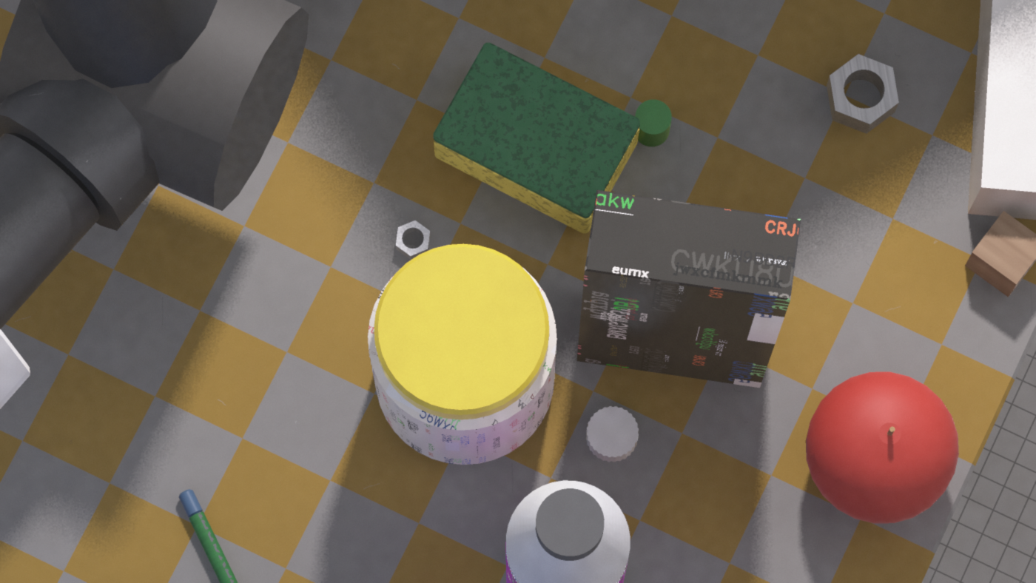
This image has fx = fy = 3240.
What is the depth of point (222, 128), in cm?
146.3
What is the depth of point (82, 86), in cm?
147.0
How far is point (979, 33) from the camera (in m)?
1.642
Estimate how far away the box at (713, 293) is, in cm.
143.1
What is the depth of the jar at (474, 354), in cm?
149.8
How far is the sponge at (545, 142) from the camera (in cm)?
159.3
